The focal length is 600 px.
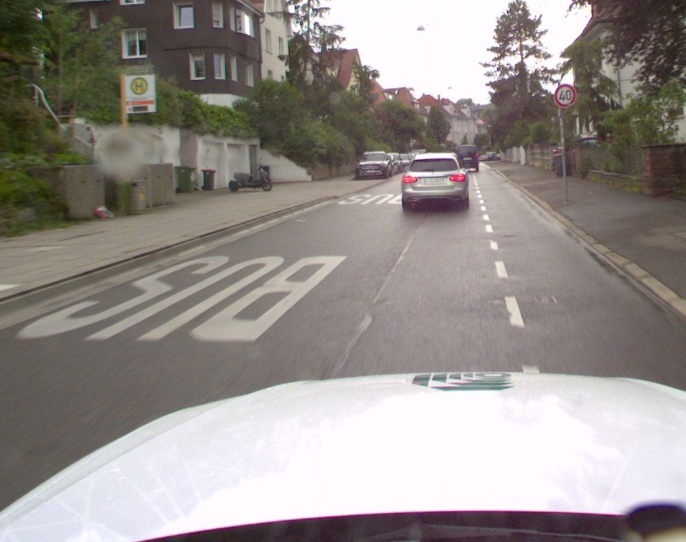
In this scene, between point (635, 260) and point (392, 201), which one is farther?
point (392, 201)

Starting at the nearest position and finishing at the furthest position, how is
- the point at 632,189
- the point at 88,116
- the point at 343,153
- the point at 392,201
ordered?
the point at 632,189 < the point at 392,201 < the point at 88,116 < the point at 343,153

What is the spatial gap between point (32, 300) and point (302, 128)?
94.7 ft

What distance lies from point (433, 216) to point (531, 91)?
5503 cm

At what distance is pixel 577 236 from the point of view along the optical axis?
9.35 m

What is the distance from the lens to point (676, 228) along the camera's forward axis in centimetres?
845

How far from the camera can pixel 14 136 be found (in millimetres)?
15057

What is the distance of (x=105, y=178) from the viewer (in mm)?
16303

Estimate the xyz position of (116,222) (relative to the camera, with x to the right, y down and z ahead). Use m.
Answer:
(-4.46, -1.08, 13.42)

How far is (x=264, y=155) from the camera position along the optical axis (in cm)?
3516

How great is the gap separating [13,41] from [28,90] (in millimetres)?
3110

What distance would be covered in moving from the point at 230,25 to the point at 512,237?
104ft

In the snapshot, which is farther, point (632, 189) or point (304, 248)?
point (632, 189)

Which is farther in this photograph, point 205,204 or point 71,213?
point 205,204

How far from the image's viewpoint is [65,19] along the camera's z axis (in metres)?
16.4

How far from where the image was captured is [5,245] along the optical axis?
35.3 ft

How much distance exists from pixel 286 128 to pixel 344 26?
34.2 feet

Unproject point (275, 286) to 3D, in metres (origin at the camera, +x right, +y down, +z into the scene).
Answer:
(-0.69, 0.13, 7.30)

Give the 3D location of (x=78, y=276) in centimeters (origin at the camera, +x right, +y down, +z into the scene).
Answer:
(-286, -2, 761)

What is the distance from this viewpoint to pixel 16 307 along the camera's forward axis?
21.8ft

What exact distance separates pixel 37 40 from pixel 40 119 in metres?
1.93

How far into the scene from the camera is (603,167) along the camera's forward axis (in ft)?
59.3

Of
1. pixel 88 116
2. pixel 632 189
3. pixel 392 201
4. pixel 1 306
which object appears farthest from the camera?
pixel 88 116
